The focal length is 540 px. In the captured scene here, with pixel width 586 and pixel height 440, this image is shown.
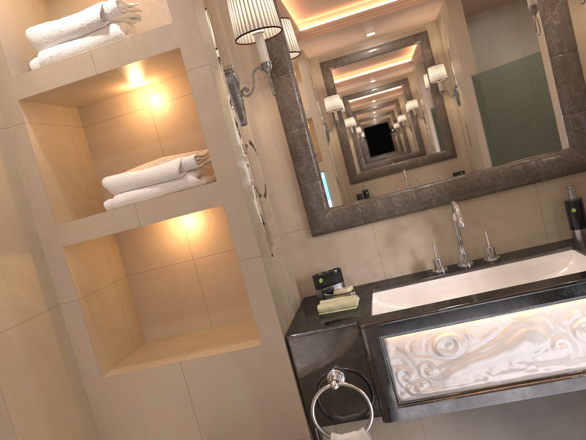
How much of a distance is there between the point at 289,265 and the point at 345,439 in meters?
0.71

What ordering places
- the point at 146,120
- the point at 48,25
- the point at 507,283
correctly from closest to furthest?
1. the point at 48,25
2. the point at 507,283
3. the point at 146,120

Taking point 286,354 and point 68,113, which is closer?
point 286,354

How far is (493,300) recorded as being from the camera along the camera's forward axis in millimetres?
1626

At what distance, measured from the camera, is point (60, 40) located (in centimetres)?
182

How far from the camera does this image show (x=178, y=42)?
67.7 inches

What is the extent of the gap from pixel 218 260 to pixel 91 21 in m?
0.99

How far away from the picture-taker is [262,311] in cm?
179

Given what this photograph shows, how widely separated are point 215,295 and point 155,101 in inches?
32.4

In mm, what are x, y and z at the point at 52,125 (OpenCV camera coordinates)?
(-896, -352, 1991)

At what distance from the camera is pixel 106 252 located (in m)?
2.15

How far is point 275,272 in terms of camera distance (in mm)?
1901

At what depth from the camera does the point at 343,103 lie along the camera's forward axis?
213 centimetres

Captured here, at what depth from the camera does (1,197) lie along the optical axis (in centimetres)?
174

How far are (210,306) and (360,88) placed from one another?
1068 millimetres

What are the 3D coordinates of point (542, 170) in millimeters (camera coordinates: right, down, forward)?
(937, -187, 2033)

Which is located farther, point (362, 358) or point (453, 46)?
point (453, 46)

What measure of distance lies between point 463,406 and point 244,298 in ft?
3.03

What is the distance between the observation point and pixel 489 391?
5.46 ft

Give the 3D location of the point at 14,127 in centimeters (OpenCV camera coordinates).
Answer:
(-96, -32, 184)

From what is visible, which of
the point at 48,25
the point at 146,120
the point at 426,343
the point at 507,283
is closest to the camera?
the point at 426,343

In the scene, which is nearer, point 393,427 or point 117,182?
point 117,182

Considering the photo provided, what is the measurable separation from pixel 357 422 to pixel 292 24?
1.63 meters
